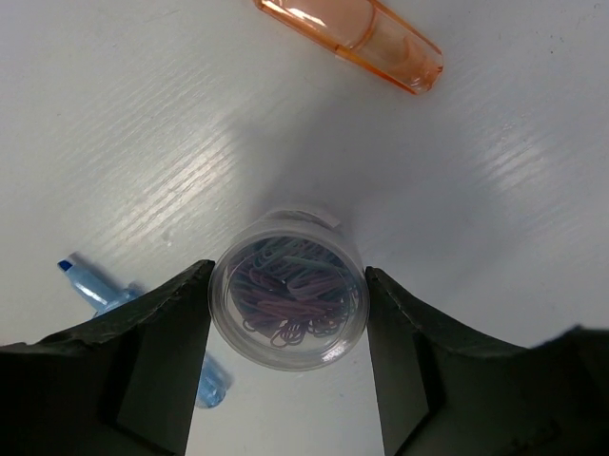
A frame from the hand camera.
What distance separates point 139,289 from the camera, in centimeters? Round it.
20 centimeters

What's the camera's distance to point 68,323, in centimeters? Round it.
20 centimeters

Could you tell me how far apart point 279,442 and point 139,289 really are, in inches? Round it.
5 inches

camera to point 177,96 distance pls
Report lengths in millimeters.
166 millimeters

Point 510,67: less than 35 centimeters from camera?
Yes

